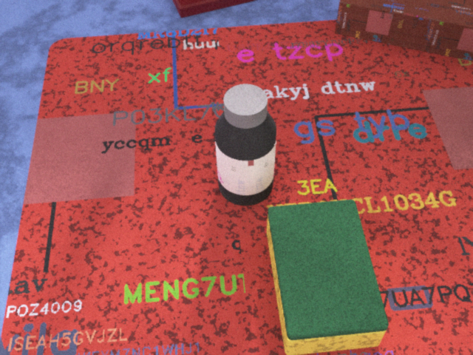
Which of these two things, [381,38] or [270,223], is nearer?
[270,223]

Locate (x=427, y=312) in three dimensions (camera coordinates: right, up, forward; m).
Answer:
(0.133, -0.094, 0.395)

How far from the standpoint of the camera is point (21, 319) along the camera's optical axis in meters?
0.40

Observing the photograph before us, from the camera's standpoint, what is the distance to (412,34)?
547 mm

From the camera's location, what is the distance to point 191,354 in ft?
1.25

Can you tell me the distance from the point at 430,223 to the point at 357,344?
0.400 ft

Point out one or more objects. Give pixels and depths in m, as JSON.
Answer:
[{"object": "bottle", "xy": [245, 146], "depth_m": 0.396}]

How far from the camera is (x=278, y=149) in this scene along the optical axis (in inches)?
19.14

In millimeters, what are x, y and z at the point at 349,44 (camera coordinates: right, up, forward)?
(113, 132, 566)

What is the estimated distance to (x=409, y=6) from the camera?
54.0 cm

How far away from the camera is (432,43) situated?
1.795 feet

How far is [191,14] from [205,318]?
1.104 ft

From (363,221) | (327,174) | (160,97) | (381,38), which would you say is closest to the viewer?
(363,221)

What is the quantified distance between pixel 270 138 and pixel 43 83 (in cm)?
25.6

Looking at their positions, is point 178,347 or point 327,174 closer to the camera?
point 178,347

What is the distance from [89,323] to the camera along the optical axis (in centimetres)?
39.4

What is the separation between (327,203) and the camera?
16.16 inches

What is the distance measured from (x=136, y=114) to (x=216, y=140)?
0.426ft
